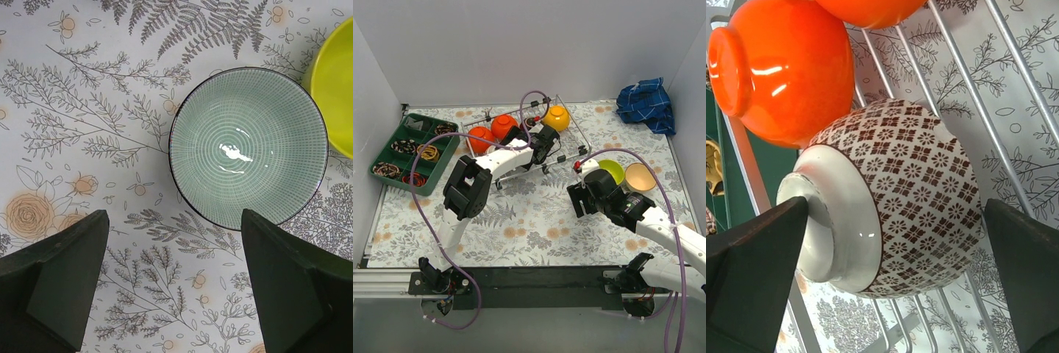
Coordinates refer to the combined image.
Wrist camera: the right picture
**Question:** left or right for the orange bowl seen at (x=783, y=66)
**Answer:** Left.

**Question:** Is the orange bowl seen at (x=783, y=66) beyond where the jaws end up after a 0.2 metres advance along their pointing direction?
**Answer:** No.

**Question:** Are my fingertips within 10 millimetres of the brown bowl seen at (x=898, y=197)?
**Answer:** No.

